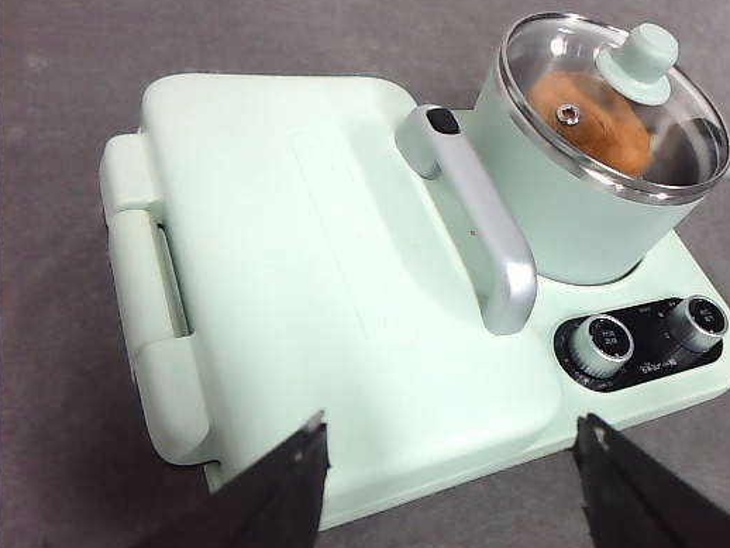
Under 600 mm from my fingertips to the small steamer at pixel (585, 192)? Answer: yes
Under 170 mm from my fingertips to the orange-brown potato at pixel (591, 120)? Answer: no
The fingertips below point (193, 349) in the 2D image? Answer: yes
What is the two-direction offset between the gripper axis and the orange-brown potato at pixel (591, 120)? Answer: 79 mm right and 29 mm up
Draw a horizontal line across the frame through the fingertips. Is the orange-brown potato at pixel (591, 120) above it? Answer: yes
